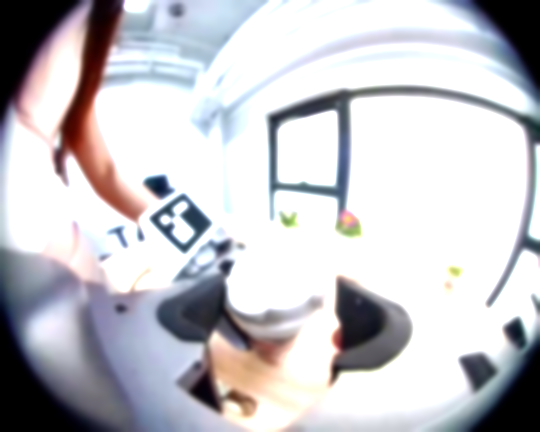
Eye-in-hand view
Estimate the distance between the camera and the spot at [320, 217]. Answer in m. Approx. 1.29 meters.
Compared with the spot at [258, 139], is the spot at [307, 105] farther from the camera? No.
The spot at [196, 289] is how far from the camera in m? Approx. 0.05 meters.
